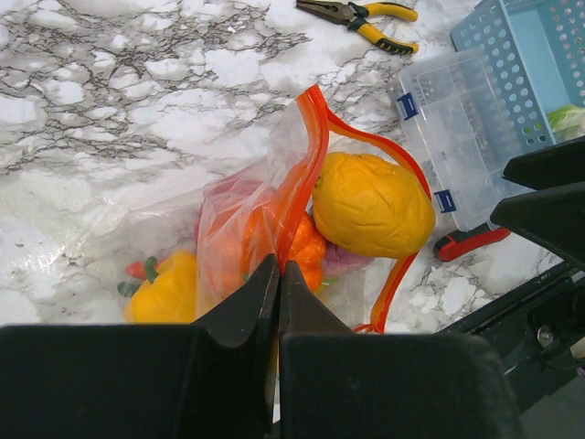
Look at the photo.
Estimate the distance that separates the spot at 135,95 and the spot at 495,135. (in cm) 43.0 cm
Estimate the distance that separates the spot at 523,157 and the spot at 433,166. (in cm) 20.7 cm
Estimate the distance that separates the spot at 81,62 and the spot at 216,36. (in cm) 13.2 cm
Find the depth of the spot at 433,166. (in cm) 42.0 cm
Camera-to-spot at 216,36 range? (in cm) 37.1 cm
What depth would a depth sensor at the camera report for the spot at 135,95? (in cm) 33.8 cm
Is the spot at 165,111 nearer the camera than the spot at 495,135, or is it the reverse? the spot at 165,111
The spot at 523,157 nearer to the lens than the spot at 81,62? yes
